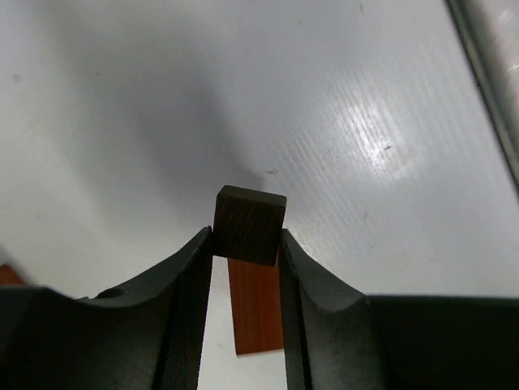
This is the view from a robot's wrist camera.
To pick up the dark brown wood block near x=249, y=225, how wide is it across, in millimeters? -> 30 mm.
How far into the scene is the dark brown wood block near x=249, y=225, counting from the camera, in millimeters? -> 138 mm.
